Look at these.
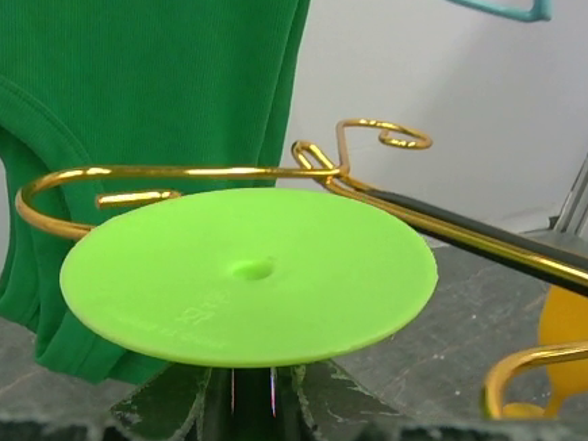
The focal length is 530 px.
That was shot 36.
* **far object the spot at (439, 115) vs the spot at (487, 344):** The spot at (439, 115)
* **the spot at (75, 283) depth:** 9.9 centimetres
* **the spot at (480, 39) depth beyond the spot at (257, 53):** 43.2 centimetres
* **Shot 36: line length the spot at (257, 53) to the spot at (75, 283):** 19.0 centimetres
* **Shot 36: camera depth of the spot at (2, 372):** 45.5 centimetres
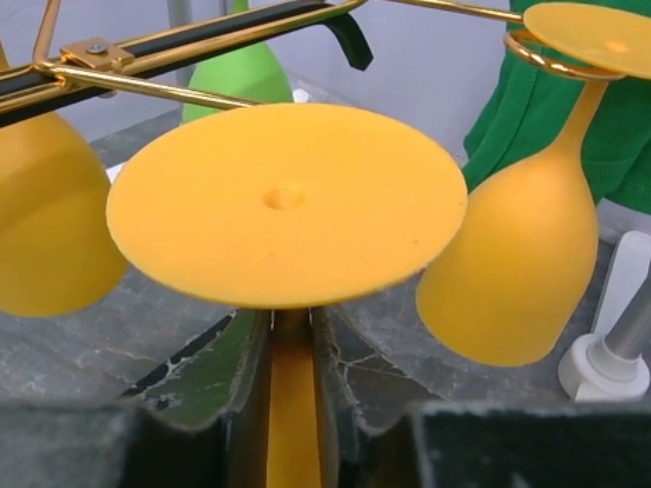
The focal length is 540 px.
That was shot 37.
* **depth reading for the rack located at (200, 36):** 19.8 centimetres
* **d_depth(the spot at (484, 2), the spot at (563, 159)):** 30.5 centimetres
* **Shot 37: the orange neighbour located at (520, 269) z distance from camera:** 25.8 centimetres
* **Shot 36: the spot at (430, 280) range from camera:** 10.1 centimetres
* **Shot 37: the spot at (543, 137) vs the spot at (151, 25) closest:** The spot at (543, 137)
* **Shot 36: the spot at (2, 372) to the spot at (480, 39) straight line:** 66.6 centimetres
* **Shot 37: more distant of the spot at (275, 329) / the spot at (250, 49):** The spot at (250, 49)
